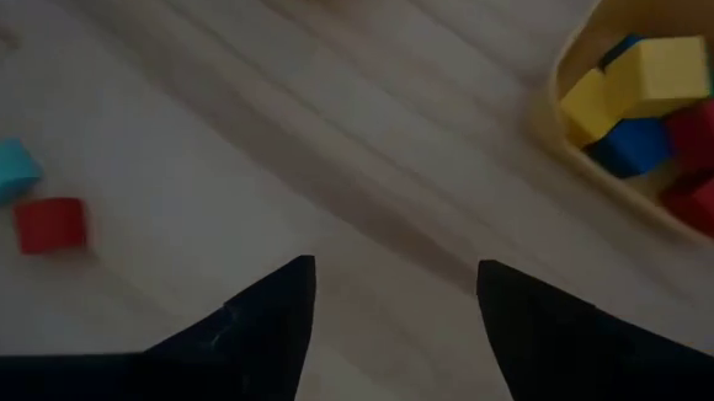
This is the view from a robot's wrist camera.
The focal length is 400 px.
> Tell me the distance from the viewpoint to the yellow bin seen at (655, 117).
0.214 meters
> What's farther from the viewpoint: pixel (708, 42) or pixel (88, 174)?
Pixel (88, 174)
> For my depth test, please say which of pixel (273, 99) and pixel (685, 78) is the farther object.
Pixel (273, 99)
> Along the viewing direction, how far away is pixel (518, 373)?
0.084 meters
> From the camera, how far is pixel (558, 183)?
0.248 meters
> Find the real distance, not the image one, between the yellow bin seen at (655, 117) and pixel (88, 174).
0.346 meters
> How far does pixel (252, 46) lie from the point of view of this shot?
0.268 meters
